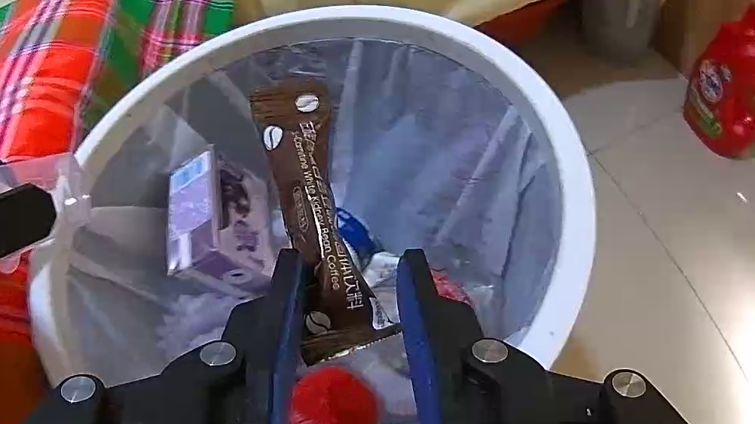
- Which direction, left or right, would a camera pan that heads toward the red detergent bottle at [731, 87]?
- right
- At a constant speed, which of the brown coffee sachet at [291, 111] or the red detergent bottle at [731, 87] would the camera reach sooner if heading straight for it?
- the brown coffee sachet
